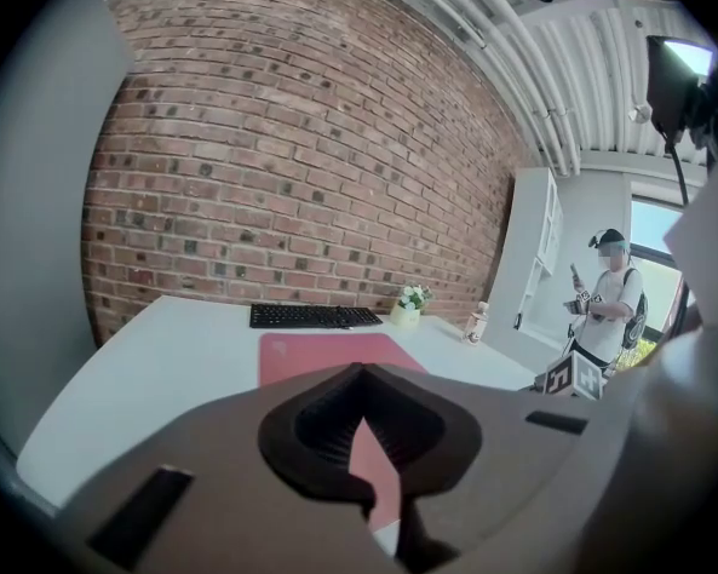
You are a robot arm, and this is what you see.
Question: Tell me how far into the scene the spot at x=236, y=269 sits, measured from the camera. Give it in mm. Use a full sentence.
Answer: The camera is separated from the spot at x=236, y=269 by 519mm.

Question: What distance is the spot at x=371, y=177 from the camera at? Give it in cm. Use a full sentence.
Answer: Seen from the camera, the spot at x=371, y=177 lies at a depth of 61.4cm.

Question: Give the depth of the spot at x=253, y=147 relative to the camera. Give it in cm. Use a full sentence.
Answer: The range from the camera to the spot at x=253, y=147 is 41.8cm.

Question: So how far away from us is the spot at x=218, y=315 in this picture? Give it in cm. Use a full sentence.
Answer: The distance between the lens and the spot at x=218, y=315 is 44.9cm.

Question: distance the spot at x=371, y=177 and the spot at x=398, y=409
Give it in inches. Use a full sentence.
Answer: Taking depth into account, the spot at x=371, y=177 and the spot at x=398, y=409 are 28.1in apart.

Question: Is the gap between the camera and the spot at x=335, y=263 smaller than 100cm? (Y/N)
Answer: Y.

